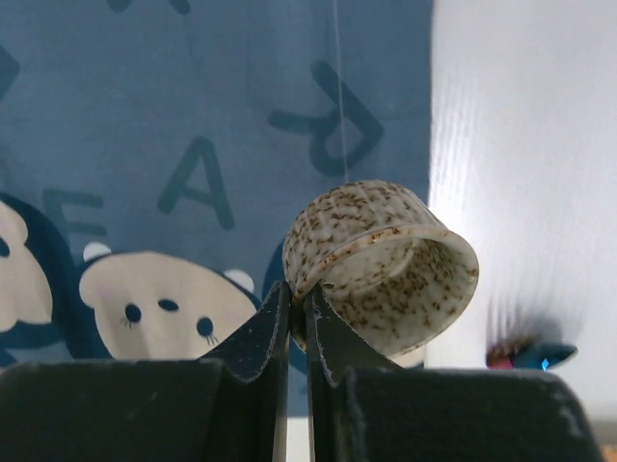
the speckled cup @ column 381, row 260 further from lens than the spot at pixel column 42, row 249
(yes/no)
no

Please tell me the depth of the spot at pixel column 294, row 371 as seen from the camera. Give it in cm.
8.4 cm

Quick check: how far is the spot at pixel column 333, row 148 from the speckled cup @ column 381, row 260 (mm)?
79 mm

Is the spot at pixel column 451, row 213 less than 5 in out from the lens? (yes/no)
no

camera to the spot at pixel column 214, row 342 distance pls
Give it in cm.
28.8 cm

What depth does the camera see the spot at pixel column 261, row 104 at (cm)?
20.9 cm

